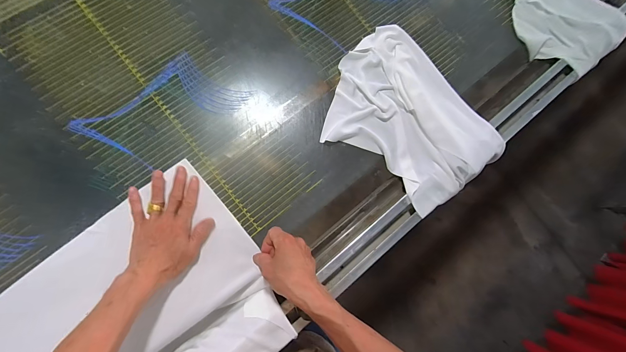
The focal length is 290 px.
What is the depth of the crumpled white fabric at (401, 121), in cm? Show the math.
Edge pixels: (341, 58), (462, 188)
True span ≈ 32.4 cm
Apparent span = √((462 - 341)² + (188 - 58)²) = 178 px
Depth = focal length × true span / apparent span = 290 × 32.4 / 178 = 52.8 cm
